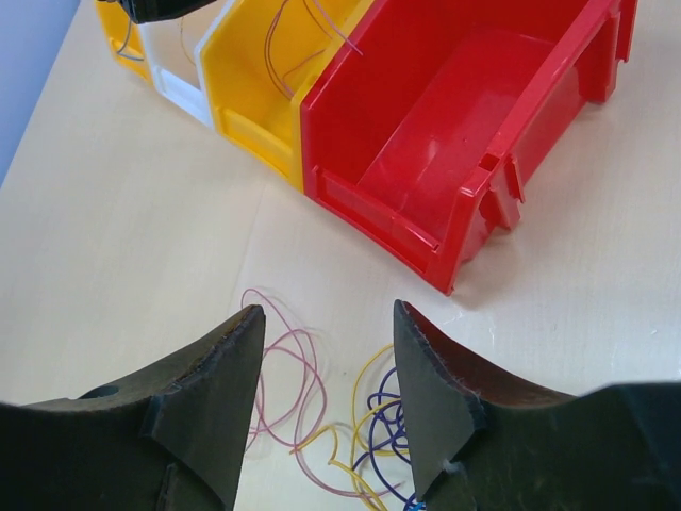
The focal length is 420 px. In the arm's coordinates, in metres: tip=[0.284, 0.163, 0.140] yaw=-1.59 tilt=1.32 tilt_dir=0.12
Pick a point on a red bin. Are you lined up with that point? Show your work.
Red bin: at (429, 125)
Where the gripper would land if lowered vertically: (431, 362)
Offset right in the image ~ 0.018 m
Offset up in the image ~ 0.157 m
Image right, in the arm's axes = (cos(yaw), sin(yaw)) = (cos(-1.59), sin(-1.59)) = (-0.019, -1.000)
Image up, in the arm's axes = (-sin(yaw), cos(yaw)) = (1.000, -0.019)
Move = offset right * image right + offset up * image up = 0.018 * (-0.019, -1.000) + 0.157 * (1.000, -0.019) = (0.157, -0.021) m
Goal = tip + move = (0.284, 0.163) + (0.157, -0.021) = (0.441, 0.142) m
Distance to move = sqrt(0.157**2 + (-0.021)**2) = 0.158 m
Lined up (within 0.02 m)? 0.158 >= 0.02, so no
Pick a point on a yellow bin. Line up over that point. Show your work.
Yellow bin: at (266, 53)
Where the gripper would land if lowered vertically: (431, 362)
Offset right in the image ~ -0.093 m
Offset up in the image ~ 0.242 m
Image right, in the arm's axes = (cos(yaw), sin(yaw)) = (cos(-1.59), sin(-1.59)) = (-0.019, -1.000)
Image up, in the arm's axes = (-sin(yaw), cos(yaw)) = (1.000, -0.019)
Move = offset right * image right + offset up * image up = -0.093 * (-0.019, -1.000) + 0.242 * (1.000, -0.019) = (0.244, 0.088) m
Goal = tip + move = (0.284, 0.163) + (0.244, 0.088) = (0.528, 0.251) m
Distance to move = sqrt(0.244**2 + 0.088**2) = 0.259 m
Already lined up (within 0.02 m)? 0.259 >= 0.02, so no
